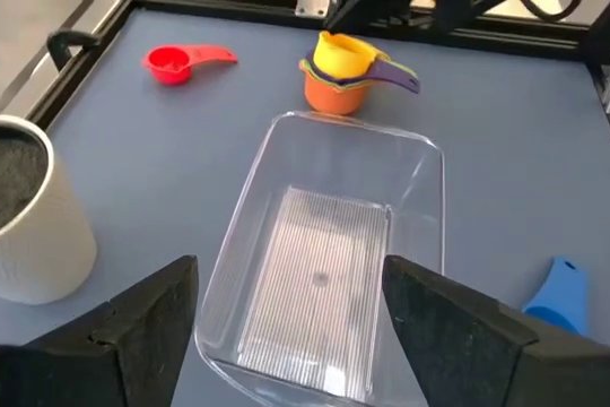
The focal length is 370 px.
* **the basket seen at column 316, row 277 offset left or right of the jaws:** Right: 0.045 meters
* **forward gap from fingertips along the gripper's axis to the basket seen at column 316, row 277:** 0.214 meters
